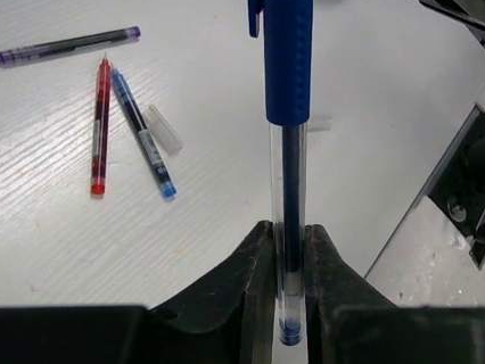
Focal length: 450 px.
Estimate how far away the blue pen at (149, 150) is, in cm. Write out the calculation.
Real size ≈ 11.8 cm
Edge pixels: (112, 69), (171, 197)
Size in pixels = √((171 - 112)² + (197 - 69)²) = 141 px
Distance from the camera = focal length · real size / size in pixels = 450 · 11.8 / 141 = 37.7 cm
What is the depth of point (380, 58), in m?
0.562
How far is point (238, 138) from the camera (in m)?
0.410
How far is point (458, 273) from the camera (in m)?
0.502
